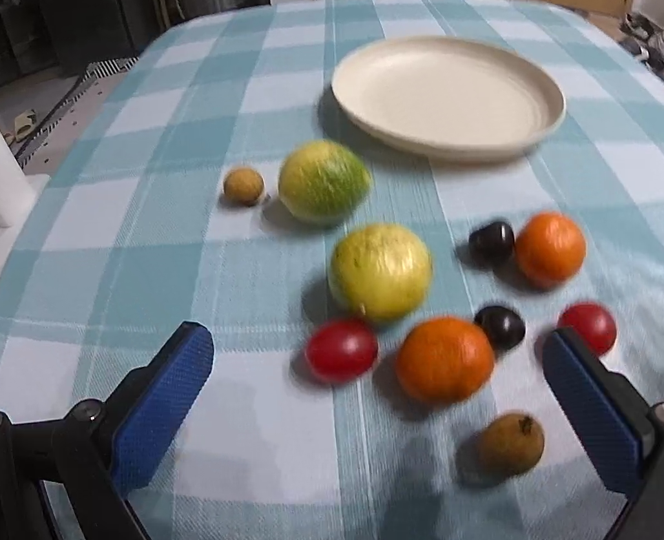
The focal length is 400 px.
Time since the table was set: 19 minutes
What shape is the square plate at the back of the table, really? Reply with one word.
Round

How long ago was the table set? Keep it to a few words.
19 minutes ago

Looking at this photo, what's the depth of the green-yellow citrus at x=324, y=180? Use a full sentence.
The camera is separated from the green-yellow citrus at x=324, y=180 by 24.7 cm.

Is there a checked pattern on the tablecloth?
Yes, it's checked

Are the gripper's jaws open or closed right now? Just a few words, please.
They are open

